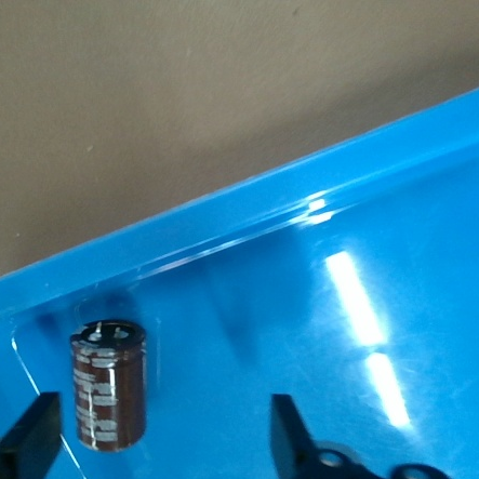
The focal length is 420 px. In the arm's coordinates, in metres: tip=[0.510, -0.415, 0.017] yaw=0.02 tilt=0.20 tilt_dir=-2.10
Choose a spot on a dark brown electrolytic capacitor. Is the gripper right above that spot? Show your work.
Dark brown electrolytic capacitor: pixel (107, 386)
Where the gripper would land: (172, 393)
Gap right in the picture ~ -0.018 m
Gap up in the picture ~ 0.023 m
Picture right, in the arm's axes = (cos(yaw), sin(yaw)) = (cos(0.02), sin(0.02)) = (1.000, 0.020)
Picture up, in the arm's axes = (-sin(yaw), cos(yaw)) = (-0.020, 1.000)
Move = gap right * picture right + gap up * picture up = -0.018 * (1.000, 0.020) + 0.023 * (-0.020, 1.000) = (-0.018, 0.023) m
Goal = tip + move = (0.510, -0.415) + (-0.018, 0.023) = (0.492, -0.392) m
Length of the move = sqrt((-0.018)**2 + 0.023**2) = 0.029 m
Lined up (within 0.02 m)? 0.029 >= 0.02, so no
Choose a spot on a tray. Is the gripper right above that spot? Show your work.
Tray: pixel (361, 216)
Where the gripper would land: (172, 393)
Gap right in the picture ~ 0.073 m
Gap up in the picture ~ 0.079 m
Picture right, in the arm's axes = (cos(yaw), sin(yaw)) = (cos(0.02), sin(0.02)) = (1.000, 0.020)
Picture up, in the arm's axes = (-sin(yaw), cos(yaw)) = (-0.020, 1.000)
Move = gap right * picture right + gap up * picture up = 0.073 * (1.000, 0.020) + 0.079 * (-0.020, 1.000) = (0.071, 0.080) m
Goal = tip + move = (0.510, -0.415) + (0.071, 0.080) = (0.581, -0.335) m
Length of the move = sqrt(0.071**2 + 0.080**2) = 0.107 m
Lined up (within 0.02 m)? 0.107 >= 0.02, so no
